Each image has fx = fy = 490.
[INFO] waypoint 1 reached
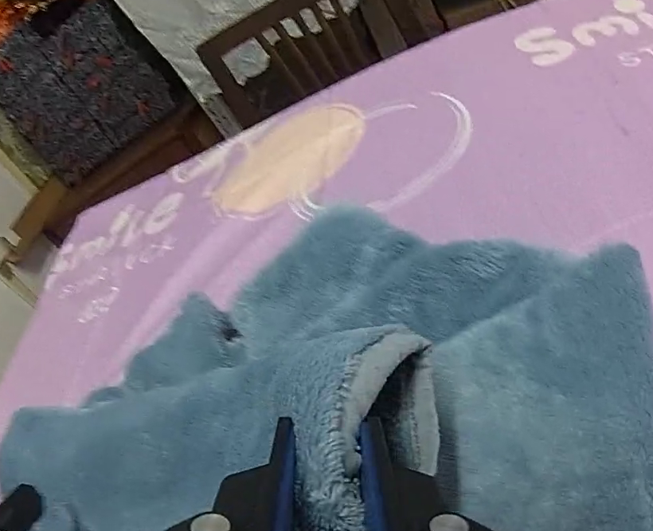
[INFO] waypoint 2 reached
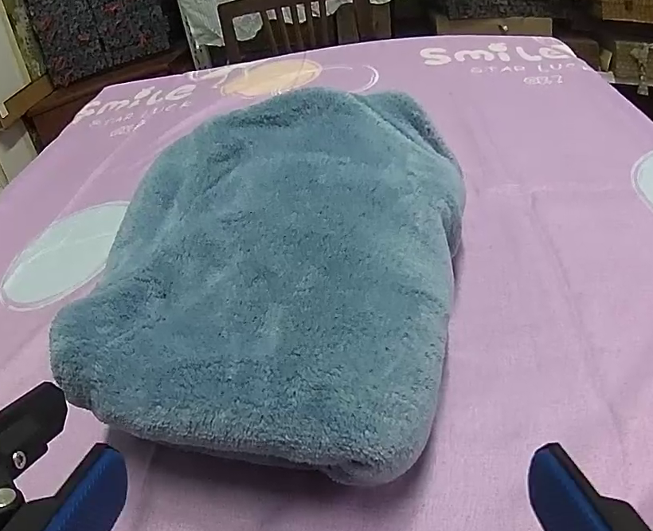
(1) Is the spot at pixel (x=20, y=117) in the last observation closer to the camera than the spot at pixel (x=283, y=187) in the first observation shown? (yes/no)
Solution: no
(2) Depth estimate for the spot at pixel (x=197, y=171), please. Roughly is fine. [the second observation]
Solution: roughly 27 centimeters
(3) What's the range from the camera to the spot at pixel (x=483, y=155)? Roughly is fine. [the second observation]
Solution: roughly 45 centimeters
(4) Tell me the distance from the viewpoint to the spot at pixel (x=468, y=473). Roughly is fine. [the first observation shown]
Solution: roughly 15 centimeters
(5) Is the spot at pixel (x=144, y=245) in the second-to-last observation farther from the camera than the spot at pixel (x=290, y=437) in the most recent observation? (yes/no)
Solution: yes
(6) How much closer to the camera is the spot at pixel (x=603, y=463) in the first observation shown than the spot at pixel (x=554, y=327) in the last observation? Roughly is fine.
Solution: 15 centimeters
